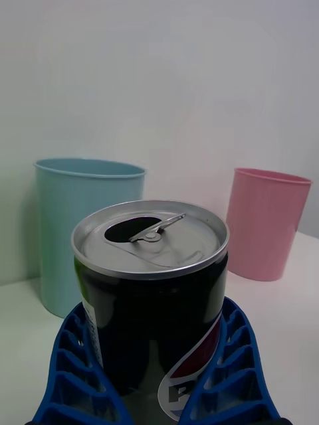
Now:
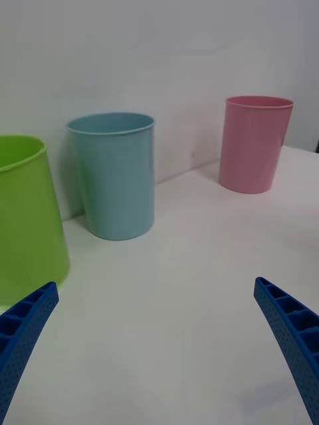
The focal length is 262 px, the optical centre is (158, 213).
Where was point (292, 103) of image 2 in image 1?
[309, 181]
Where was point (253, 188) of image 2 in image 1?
[260, 273]
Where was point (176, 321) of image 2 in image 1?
out of view
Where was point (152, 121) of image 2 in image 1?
[142, 171]
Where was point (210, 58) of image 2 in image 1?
[220, 127]
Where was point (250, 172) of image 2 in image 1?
[257, 254]
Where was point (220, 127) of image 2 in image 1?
[225, 200]
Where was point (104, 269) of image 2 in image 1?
[36, 364]
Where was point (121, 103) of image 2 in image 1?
[114, 154]
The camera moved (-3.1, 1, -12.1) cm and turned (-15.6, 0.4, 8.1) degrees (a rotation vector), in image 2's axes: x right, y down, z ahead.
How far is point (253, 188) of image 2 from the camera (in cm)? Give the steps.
Same point in image 1: (260, 273)
Lens distortion: small
Without the rotation = (260, 273) rotated by (15.6, -0.4, -8.1) degrees = (258, 186)
Disparity in x = 258 - 253 = 5 px, too small to triangulate
Estimated depth: about 69.4 cm
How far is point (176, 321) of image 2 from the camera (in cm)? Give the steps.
Same point in image 1: out of view, so can't triangulate
Estimated depth: about 38.2 cm
